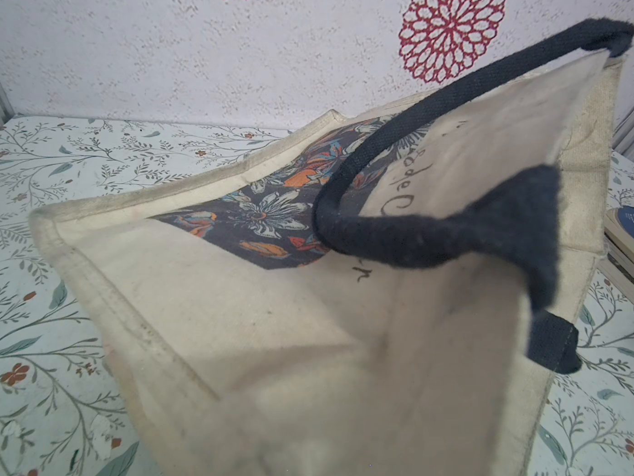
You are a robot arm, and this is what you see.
which of the spot at <55, 22> and the spot at <631, 454> does the camera see from farther away
[A] the spot at <55, 22> [B] the spot at <631, 454>
Answer:
A
How far away from the viewer does the spot at <422, 44> sit?
[A] 51.2 centimeters [B] 92.8 centimeters
Answer:
A
Is the separation between the spot at <135, 23> and the camera under 81 centimeters?
[A] Yes [B] No
Answer:
A
what depth is the spot at <317, 69> at
[A] 50.8 centimeters [B] 35.6 centimeters
Answer:
A
For the log: distance between the spot at <422, 44> and the spot at <622, 421>?
[A] 50.4 centimeters [B] 123.2 centimeters [C] 78.8 centimeters [D] 32.2 centimeters
Answer:
A
Camera-to-spot at <622, 421> range?
[A] 95.9 centimeters [B] 14.8 centimeters [C] 51.5 centimeters [D] 27.6 centimeters
Answer:
D
